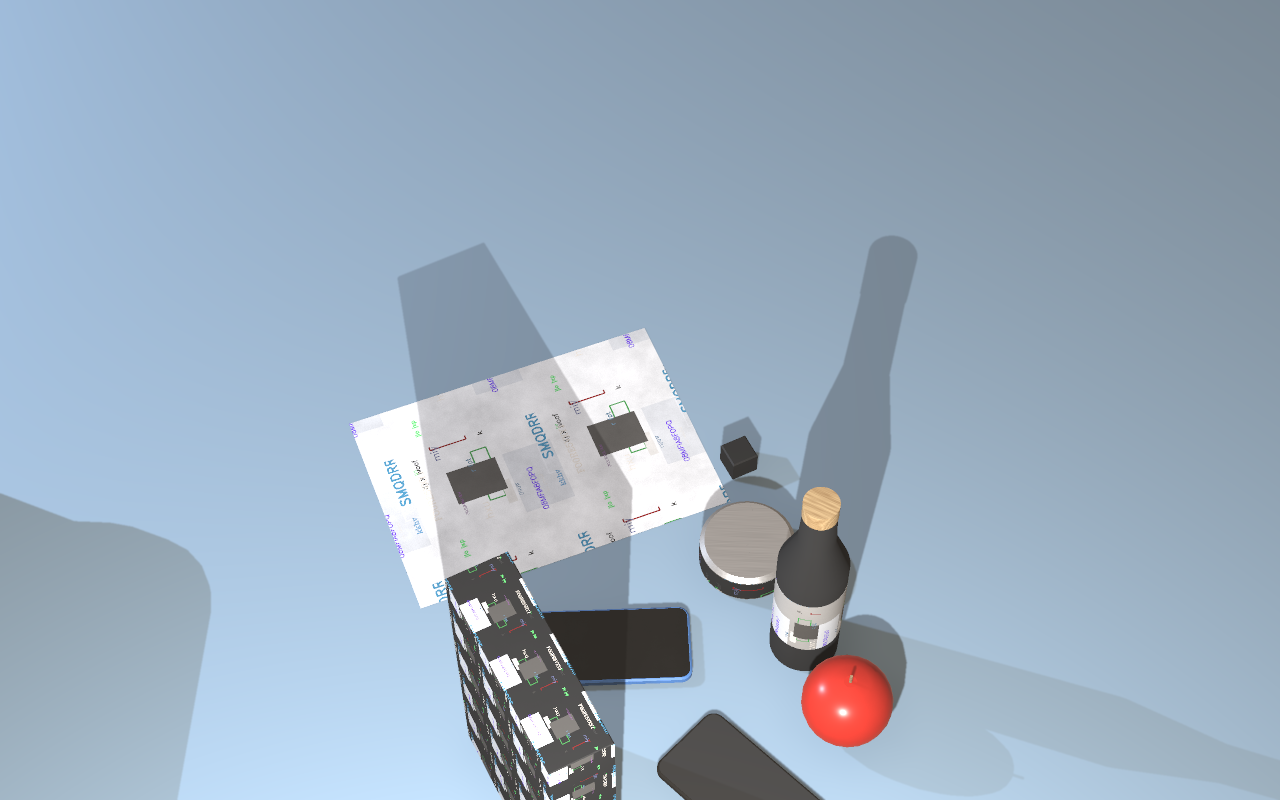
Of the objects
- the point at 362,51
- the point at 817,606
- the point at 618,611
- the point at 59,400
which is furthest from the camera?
the point at 362,51

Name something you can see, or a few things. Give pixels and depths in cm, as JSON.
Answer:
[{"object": "can", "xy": [743, 548], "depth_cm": 189.8}]

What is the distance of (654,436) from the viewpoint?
6.580ft

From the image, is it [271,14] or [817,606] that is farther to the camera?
[271,14]

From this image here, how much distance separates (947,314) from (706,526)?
0.353 m

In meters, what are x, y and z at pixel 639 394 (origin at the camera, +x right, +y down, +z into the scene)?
(0.000, -0.005, 2.032)

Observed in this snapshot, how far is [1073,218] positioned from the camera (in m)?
2.150

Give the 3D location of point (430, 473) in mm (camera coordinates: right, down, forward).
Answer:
(-192, 68, 1983)

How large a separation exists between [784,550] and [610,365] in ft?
1.176

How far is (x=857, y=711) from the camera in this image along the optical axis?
5.832 ft

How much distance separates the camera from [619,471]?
1.984m

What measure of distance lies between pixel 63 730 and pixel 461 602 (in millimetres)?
452

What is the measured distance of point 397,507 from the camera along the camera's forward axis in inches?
77.27

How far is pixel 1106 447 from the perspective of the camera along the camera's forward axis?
1.999 m

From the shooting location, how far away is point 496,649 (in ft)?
5.173

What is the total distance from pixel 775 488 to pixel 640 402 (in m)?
0.156

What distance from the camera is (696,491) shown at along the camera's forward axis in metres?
1.972

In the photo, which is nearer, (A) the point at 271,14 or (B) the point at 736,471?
(B) the point at 736,471
